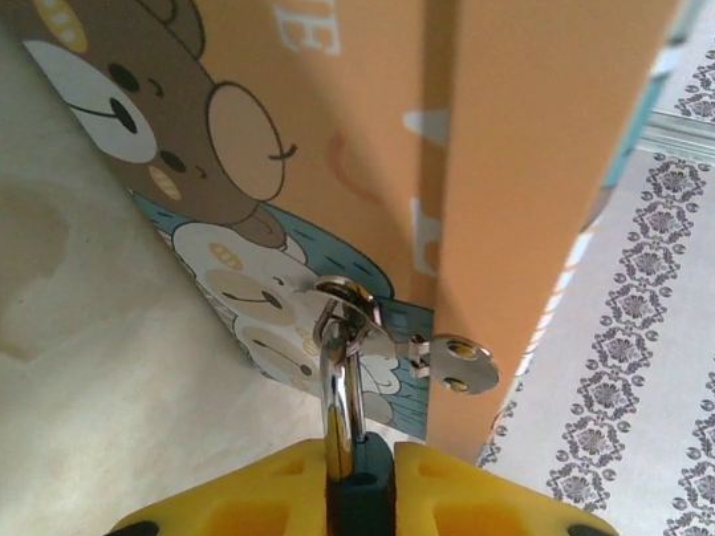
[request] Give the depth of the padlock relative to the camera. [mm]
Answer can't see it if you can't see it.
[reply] Roughly 75 mm.
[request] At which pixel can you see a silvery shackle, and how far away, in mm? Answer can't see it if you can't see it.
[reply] [340, 401], 80 mm
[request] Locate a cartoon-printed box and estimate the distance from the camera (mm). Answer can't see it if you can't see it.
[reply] [340, 116], 53 mm
